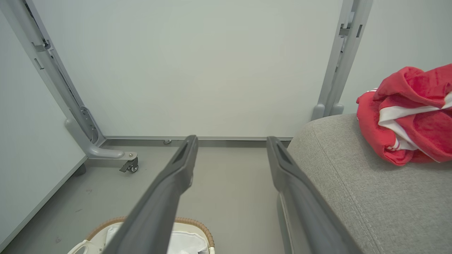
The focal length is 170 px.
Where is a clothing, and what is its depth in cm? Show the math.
Pixel: (406, 116)
Endpoints: (402, 68), (409, 162)
Size in the image = √((409 − 402)² + (162 − 68)²) = 94 px
Actual size ≈ 13.0 cm
Distance from the camera = focal length × actual size ÷ size in the image = 170 × 13.0 ÷ 94 = 23.5 cm
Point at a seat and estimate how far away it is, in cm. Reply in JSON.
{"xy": [353, 190], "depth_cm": 23.8}
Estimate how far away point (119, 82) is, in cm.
65.0
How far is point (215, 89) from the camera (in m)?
0.640
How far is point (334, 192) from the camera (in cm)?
25.7
